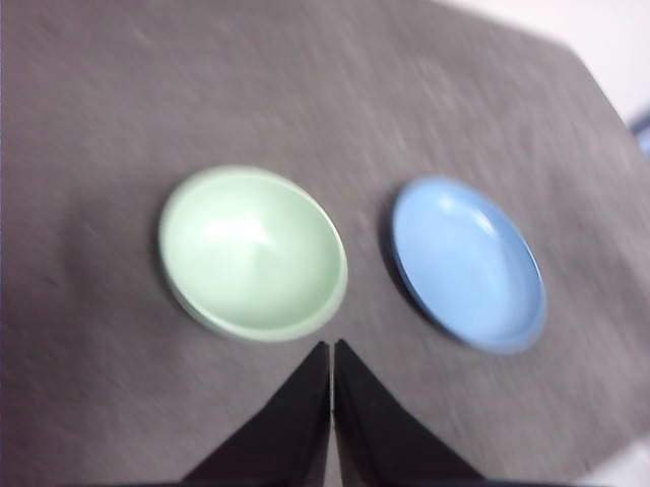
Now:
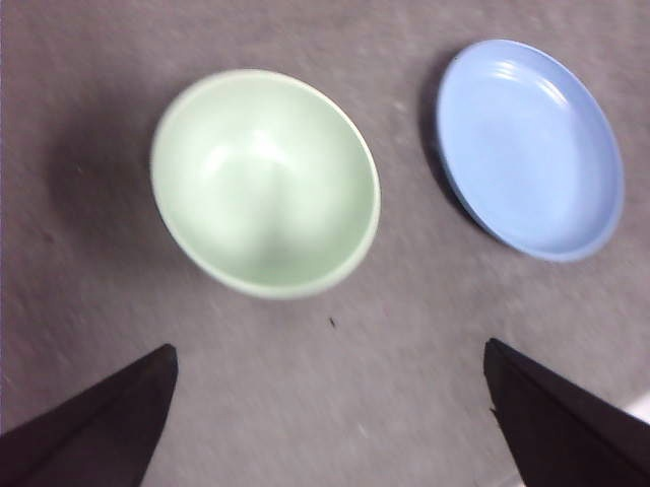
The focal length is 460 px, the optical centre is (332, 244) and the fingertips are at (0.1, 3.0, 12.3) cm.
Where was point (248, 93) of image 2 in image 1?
[248, 188]
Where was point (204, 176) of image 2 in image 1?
[201, 245]
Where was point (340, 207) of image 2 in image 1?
[311, 281]
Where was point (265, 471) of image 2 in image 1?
out of view
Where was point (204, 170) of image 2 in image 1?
[202, 241]
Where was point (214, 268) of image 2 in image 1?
[206, 311]
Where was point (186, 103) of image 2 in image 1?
[198, 189]
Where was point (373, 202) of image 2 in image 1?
[337, 281]
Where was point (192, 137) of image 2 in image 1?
[198, 212]
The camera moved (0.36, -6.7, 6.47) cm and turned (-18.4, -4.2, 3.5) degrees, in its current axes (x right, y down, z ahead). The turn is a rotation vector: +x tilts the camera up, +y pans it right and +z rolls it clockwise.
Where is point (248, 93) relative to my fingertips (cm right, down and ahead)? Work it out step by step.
In image 1: (248, 188)
Lens distortion: small
With the camera's turn undone = (248, 188) rotated by (18.4, 4.2, -3.5) degrees = (268, 33)
Shift in y = 33 - 93 = -60 px
Pixels from centre = 33 - 244 = -211 px
Depth = (focal length * move down - pixels from centre * move ahead) / shift = (460 * (-6.7) - (-211) * 6.47) / (-60) = (-3082 - (-1365.17)) / (-60) = -1716.83 / (-60) = 28.6 cm
Right of the camera = (x - centre x) * depth / focal length = (248 - 332) * 28.6 / 460 = -5.2 cm
Down from the camera = (y - centre y) * depth / focal length = (93 - 244) * 28.6 / 460 = -9.4 cm
Offset = (right, down, depth) - fingertips = (-5.2, -9.4, 28.6) - (0.1, 3.0, 12.3) = (-5.3, -12.4, 16.3) cm
Is that point where the fingertips would close? no
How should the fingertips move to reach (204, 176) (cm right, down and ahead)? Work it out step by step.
In image 1: (201, 245)
Lens distortion: small
With the camera's turn undone = (201, 245) rotated by (18.4, 4.2, -3.5) degrees = (227, 101)
Shift in y = 101 - 176 = -75 px
Pixels from centre = 101 - 244 = -143 px
Depth = (focal length * move down - pixels from centre * move ahead) / shift = (460 * (-6.7) - (-143) * 6.47) / (-75) = (-3082 - (-925.21)) / (-75) = -2156.79 / (-75) = 28.8 cm
Right of the camera = (x - centre x) * depth / focal length = (204 - 332) * 28.8 / 460 = -8.0 cm
Down from the camera = (y - centre y) * depth / focal length = (176 - 244) * 28.8 / 460 = -4.3 cm
Offset = (right, down, depth) - fingertips = (-8.0, -4.3, 28.8) - (0.1, 3.0, 12.3) = (-8.1, -7.3, 16.5) cm
Is that point where the fingertips would close? no
